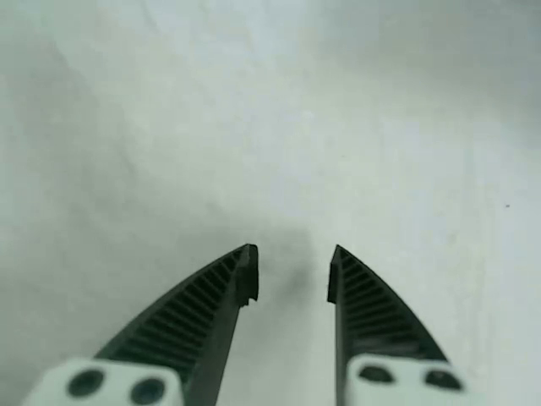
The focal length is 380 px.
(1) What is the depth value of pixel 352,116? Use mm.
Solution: 140 millimeters
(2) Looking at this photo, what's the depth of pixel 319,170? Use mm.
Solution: 139 millimeters
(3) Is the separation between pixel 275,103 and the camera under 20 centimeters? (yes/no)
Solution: Yes
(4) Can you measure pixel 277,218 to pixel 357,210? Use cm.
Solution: 2.9 centimeters
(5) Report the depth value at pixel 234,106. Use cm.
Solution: 13.9 centimeters
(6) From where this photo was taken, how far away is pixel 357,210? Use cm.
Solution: 13.8 centimeters
